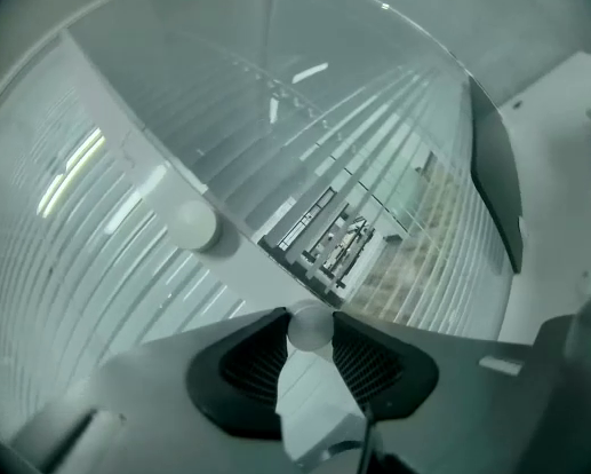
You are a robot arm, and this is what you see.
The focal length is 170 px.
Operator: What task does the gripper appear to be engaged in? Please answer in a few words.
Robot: Gripping or reaching for a knob
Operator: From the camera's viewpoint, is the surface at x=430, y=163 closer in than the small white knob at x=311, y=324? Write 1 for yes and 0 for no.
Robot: 0
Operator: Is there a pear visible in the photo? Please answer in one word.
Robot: No
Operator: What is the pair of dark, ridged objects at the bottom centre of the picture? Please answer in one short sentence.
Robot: They are the black fingers of the gripper.
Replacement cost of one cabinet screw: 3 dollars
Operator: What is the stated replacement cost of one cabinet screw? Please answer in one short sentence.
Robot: The stated replacement cost is 3 dollars.
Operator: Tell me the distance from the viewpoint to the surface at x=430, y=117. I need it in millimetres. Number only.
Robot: 218
